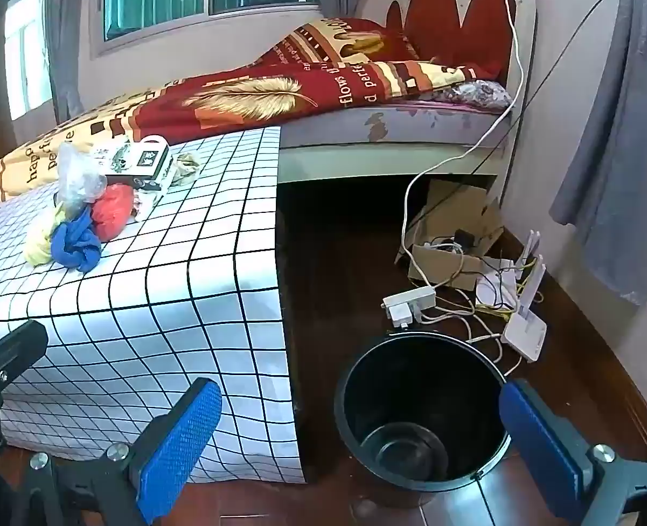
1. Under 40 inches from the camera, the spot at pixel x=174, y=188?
Yes.
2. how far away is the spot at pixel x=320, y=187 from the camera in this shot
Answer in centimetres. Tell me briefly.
The spot at pixel x=320, y=187 sits 141.2 centimetres from the camera.
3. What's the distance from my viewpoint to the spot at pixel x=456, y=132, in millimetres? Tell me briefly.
The distance between the lens and the spot at pixel x=456, y=132 is 828 millimetres.
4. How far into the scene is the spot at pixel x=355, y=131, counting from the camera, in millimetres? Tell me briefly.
In camera coordinates, the spot at pixel x=355, y=131 has a depth of 801 millimetres.
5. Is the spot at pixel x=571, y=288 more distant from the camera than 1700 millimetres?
No.
